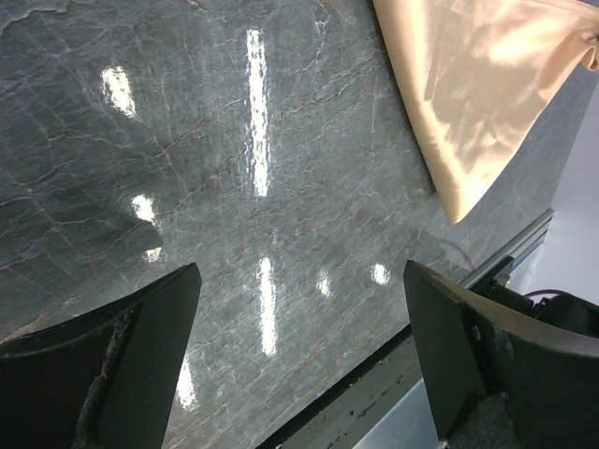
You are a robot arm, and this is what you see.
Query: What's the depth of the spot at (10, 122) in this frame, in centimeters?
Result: About 10.8 cm.
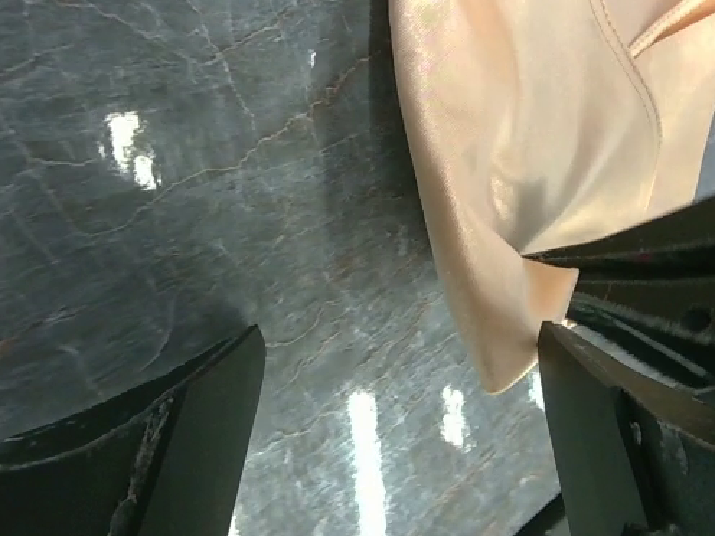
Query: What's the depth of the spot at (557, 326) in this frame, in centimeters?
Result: About 13.9 cm.
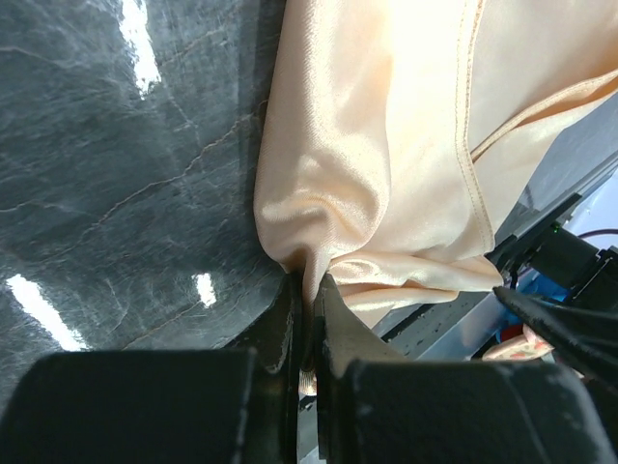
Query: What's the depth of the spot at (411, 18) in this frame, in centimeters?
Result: About 11.7 cm.
